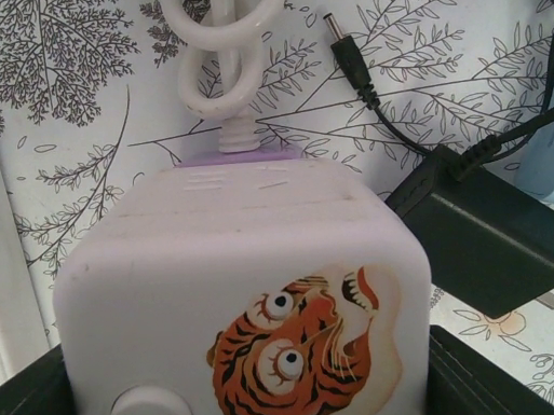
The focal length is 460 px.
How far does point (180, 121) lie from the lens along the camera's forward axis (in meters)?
0.170

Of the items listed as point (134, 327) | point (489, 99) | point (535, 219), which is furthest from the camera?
point (489, 99)

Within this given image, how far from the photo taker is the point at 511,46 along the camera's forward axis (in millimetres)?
161

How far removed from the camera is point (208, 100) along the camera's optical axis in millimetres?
153

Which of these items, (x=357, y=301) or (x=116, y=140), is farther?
(x=116, y=140)

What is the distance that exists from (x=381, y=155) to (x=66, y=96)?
4.72 inches

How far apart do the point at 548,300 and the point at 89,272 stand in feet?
0.536

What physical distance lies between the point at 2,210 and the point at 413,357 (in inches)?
6.25

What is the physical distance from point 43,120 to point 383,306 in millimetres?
154

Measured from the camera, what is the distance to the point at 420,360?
2.92 inches

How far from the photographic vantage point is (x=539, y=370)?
7.22 inches

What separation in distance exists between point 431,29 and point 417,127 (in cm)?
3.4

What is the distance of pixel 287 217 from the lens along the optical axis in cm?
7.8

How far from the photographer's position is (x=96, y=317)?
0.223ft

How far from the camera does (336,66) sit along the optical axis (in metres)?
0.164

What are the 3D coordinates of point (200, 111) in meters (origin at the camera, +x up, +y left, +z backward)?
(0.032, 0.026, -0.154)

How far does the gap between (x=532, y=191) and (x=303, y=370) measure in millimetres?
119

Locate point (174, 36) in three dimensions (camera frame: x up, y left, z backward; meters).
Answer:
(0.062, 0.037, -0.164)

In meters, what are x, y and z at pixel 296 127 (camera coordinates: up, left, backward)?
(0.029, -0.007, -0.169)

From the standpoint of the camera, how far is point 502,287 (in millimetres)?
147

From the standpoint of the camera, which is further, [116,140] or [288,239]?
[116,140]

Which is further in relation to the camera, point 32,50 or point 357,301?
point 32,50

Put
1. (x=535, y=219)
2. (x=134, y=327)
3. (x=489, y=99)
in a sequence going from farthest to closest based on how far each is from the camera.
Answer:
(x=489, y=99) → (x=535, y=219) → (x=134, y=327)
